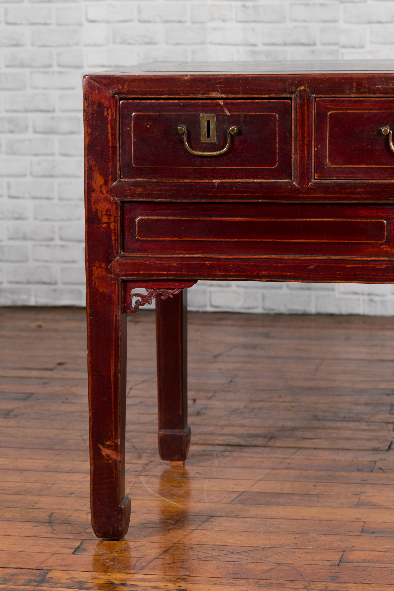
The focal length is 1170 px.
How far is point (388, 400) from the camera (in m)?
3.057
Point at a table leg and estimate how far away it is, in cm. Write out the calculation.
Position in the image: (107, 415)
Edge pixels: (108, 285), (110, 539)
Apparent size = √((110 − 108)² + (539 − 285)²) = 254 px
Actual size ≈ 47.6 cm
Depth = focal length × actual size / apparent size = 1170 × 47.6 / 254 = 219.3 cm
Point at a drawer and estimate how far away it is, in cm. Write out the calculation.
Position in the image: (206, 136)
Edge pixels: (120, 139), (291, 142)
Apparent size = √((291 − 120)² + (142 − 139)²) = 171 px
Actual size ≈ 30.6 cm
Depth = focal length × actual size / apparent size = 1170 × 30.6 / 171 = 209.4 cm
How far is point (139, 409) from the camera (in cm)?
299.0
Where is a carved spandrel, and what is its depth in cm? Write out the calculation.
Position in the image: (150, 293)
Edge pixels: (123, 299), (196, 282)
Apparent size = √((196 − 123)² + (299 − 282)²) = 75 px
Actual size ≈ 13.9 cm
Depth = focal length × actual size / apparent size = 1170 × 13.9 / 75 = 216.8 cm
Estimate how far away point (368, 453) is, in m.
2.663
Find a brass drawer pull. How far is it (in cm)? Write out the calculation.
Position in the image: (206, 153)
Edge pixels: (183, 142), (230, 143)
Apparent size = √((230 − 183)² + (143 − 142)²) = 47 px
Actual size ≈ 8.3 cm
Depth = focal length × actual size / apparent size = 1170 × 8.3 / 47 = 206.6 cm
